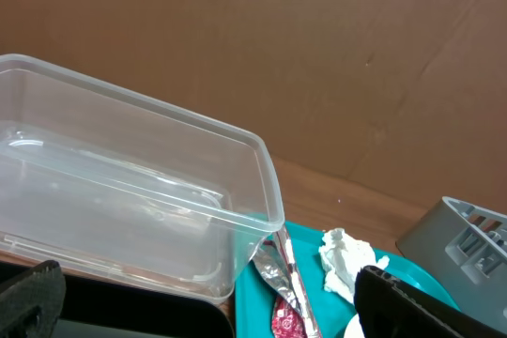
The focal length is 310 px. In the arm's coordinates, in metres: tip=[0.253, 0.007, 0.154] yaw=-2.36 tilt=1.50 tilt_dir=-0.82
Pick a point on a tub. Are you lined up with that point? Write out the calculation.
Tub: at (98, 207)
Spot straight below the gripper: below the picture
Offset right in the picture ≈ -0.060 m
Offset up in the picture ≈ 0.136 m
Picture right, in the arm's axes = (cos(yaw), sin(yaw)) = (cos(-2.36), sin(-2.36)) = (-0.710, -0.704)
Picture up, in the arm's axes = (-sin(yaw), cos(yaw)) = (0.704, -0.710)
Move = offset right × picture right + offset up × picture up = -0.060 × (-0.710, -0.704) + 0.136 × (0.704, -0.710) = (0.138, -0.054) m
Goal = tip + move = (0.253, 0.007) + (0.138, -0.054) = (0.391, -0.047) m
Length of the move = √(0.138² + (-0.054)²) = 0.148 m
Lined up (within 0.02 m)? 0.148 ≥ 0.02, so no
